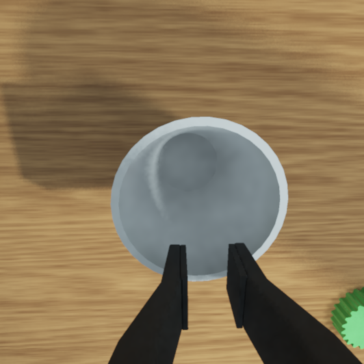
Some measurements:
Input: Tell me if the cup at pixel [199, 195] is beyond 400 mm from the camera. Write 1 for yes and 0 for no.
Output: 0
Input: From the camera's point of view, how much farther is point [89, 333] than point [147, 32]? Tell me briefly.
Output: Roughly 71 mm farther from the camera.
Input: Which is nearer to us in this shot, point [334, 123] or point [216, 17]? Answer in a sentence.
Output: The nearer one is point [216, 17].
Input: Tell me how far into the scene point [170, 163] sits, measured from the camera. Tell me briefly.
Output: 165 mm.
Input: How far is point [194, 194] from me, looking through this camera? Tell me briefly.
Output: 165 mm from the camera.
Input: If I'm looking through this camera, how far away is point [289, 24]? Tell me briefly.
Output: Approximately 145 mm.
